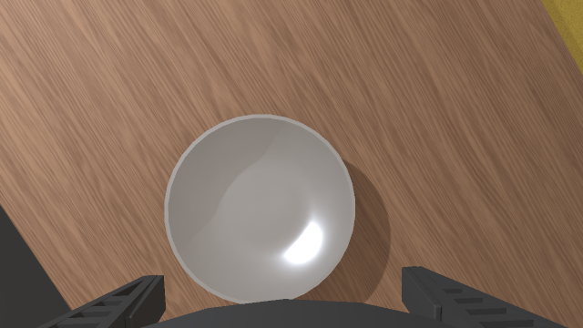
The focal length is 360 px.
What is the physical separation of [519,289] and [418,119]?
0.20 m

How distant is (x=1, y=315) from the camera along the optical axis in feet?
2.16

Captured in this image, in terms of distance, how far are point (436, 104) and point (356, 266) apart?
0.17m

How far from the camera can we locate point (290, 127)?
0.30 m

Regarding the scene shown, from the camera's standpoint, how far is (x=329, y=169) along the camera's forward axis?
1.007 feet

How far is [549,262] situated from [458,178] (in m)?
0.13

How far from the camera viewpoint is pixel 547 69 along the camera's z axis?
0.36 m

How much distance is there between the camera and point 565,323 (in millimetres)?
360

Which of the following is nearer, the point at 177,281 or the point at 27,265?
the point at 177,281

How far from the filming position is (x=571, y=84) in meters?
0.37

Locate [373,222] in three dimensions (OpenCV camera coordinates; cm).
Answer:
(7.6, 5.5, 33.6)

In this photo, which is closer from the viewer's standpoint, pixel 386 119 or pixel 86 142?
pixel 86 142

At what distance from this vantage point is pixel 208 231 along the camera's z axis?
30.7 cm

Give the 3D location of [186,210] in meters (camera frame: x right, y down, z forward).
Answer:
(-0.086, 0.038, 0.295)

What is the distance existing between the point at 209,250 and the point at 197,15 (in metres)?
0.20

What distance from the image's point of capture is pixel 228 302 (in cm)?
31.8

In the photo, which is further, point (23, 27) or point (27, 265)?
point (27, 265)
